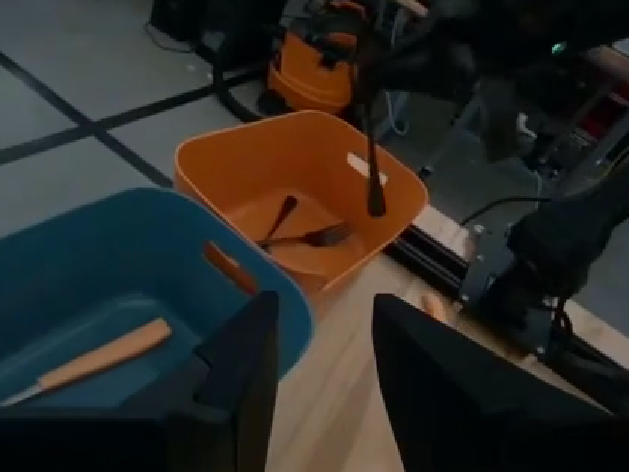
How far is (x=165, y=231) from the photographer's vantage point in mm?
401

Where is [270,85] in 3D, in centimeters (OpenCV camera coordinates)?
(-23.4, -79.7, 257.0)

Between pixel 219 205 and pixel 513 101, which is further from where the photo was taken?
pixel 219 205

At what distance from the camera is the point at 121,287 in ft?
1.375

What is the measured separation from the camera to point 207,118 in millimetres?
2379

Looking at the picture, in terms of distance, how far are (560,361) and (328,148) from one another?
385 millimetres

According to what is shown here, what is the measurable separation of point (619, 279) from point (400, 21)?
1880mm

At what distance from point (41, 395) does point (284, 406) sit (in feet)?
0.637

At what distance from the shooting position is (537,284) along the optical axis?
0.587m

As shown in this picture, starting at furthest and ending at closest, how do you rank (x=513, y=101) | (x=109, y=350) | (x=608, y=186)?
(x=608, y=186) → (x=109, y=350) → (x=513, y=101)

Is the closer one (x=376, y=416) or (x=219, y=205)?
(x=376, y=416)

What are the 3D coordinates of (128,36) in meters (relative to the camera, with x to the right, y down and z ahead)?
(-1.038, -1.113, 2.666)

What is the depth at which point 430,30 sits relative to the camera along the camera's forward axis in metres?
0.357

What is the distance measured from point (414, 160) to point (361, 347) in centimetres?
234.4

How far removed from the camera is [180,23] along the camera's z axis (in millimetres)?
2804

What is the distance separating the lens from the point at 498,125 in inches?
12.99

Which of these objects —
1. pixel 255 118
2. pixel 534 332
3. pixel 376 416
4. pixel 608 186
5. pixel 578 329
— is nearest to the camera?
pixel 376 416

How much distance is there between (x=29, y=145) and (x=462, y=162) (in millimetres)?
2285

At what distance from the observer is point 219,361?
0.234 ft

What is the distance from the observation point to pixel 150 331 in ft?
1.342

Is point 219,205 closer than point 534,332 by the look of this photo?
Yes

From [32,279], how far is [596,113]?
3567mm

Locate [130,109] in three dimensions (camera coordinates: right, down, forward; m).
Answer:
(-0.832, -0.572, 2.159)
